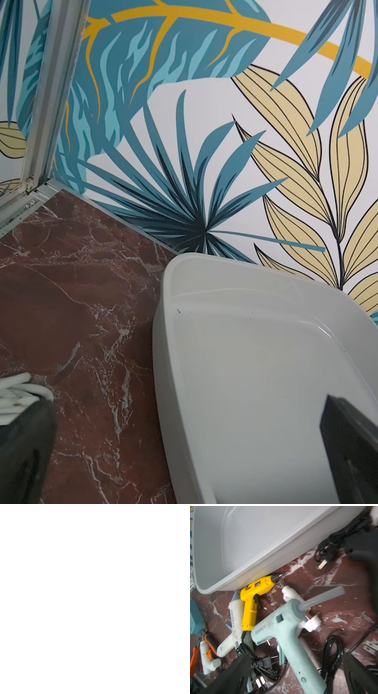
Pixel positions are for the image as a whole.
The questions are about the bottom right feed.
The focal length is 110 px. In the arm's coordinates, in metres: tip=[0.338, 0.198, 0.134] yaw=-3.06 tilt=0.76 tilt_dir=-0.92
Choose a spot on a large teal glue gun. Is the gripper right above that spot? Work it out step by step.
Large teal glue gun: pixel (286, 622)
Going straight down, the gripper lands at: (325, 636)
Offset right in the image ≈ -0.051 m
Offset up in the image ≈ 0.025 m
Image right, in the arm's axes = (cos(yaw), sin(yaw)) = (cos(-3.06), sin(-3.06)) = (-0.997, -0.082)
Image up, in the arm's axes = (-sin(yaw), cos(yaw)) = (0.082, -0.997)
Move = offset right · image right + offset up · image up = -0.051 · (-0.997, -0.082) + 0.025 · (0.082, -0.997) = (0.053, -0.021) m
Goal = tip + move = (0.338, 0.198) + (0.053, -0.021) = (0.391, 0.177) m
Length of the move = √(0.053² + (-0.021)²) = 0.057 m
Lined up (within 0.02 m)? 0.057 ≥ 0.02, so no
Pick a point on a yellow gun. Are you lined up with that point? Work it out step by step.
Yellow gun: pixel (252, 597)
Going straight down, the gripper lands at: (325, 636)
Offset right in the image ≈ -0.177 m
Offset up in the image ≈ 0.081 m
Image right, in the arm's axes = (cos(yaw), sin(yaw)) = (cos(-3.06), sin(-3.06)) = (-0.997, -0.082)
Image up, in the arm's axes = (-sin(yaw), cos(yaw)) = (0.082, -0.997)
Move = offset right · image right + offset up · image up = -0.177 · (-0.997, -0.082) + 0.081 · (0.082, -0.997) = (0.183, -0.066) m
Goal = tip + move = (0.338, 0.198) + (0.183, -0.066) = (0.521, 0.132) m
Length of the move = √(0.183² + (-0.066)²) = 0.195 m
Lined up (within 0.02 m)? 0.195 ≥ 0.02, so no
